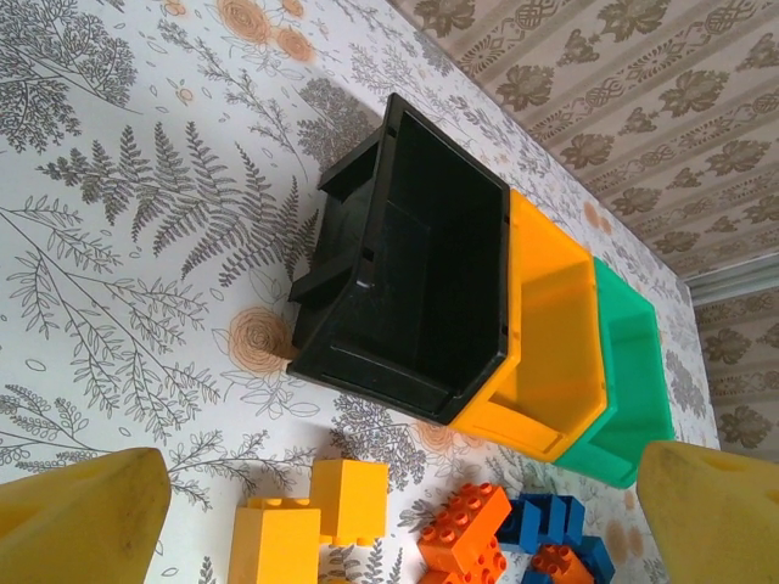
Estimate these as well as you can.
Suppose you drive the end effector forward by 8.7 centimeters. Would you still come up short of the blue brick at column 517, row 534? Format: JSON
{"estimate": true}
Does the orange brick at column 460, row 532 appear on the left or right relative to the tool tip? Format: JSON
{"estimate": "right"}
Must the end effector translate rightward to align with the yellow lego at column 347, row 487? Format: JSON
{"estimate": false}
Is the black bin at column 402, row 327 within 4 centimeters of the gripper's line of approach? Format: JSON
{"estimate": false}
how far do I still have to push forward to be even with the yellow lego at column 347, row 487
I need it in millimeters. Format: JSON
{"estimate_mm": 112}
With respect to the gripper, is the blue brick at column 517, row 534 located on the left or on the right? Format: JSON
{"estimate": "right"}
